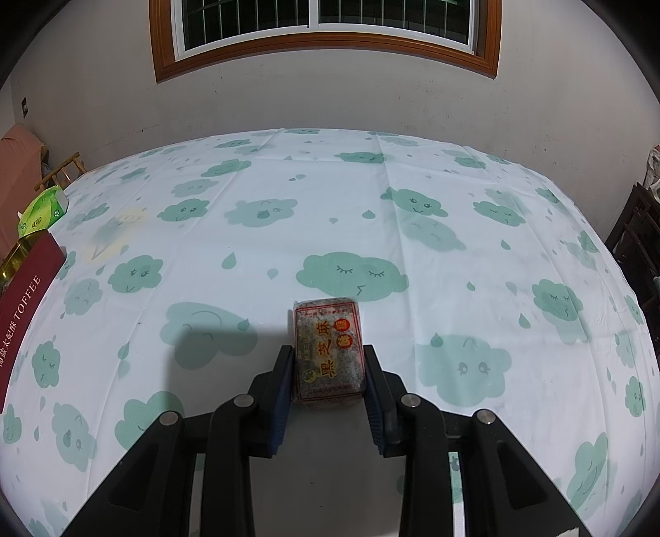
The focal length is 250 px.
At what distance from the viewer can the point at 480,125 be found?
0.789 meters

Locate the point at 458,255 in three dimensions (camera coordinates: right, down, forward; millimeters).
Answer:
(105, -23, 178)

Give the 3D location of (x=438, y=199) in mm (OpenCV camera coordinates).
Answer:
(117, -89, 232)

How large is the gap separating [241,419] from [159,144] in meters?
1.494

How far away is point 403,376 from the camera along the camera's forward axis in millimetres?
121

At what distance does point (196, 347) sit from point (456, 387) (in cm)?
14.6

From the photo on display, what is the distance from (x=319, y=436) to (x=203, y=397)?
2.46 inches

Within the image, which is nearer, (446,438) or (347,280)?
(446,438)

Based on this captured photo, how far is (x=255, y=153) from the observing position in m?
0.320

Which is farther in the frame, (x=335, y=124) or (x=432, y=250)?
(x=335, y=124)

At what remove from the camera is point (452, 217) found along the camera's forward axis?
0.697 feet

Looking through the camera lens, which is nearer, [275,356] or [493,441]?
[493,441]

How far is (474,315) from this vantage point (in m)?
0.143

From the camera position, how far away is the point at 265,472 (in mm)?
90

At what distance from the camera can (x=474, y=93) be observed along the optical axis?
27.11 inches

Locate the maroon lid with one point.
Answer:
(24, 305)

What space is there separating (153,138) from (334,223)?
1405 millimetres

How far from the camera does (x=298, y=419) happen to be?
0.108 m
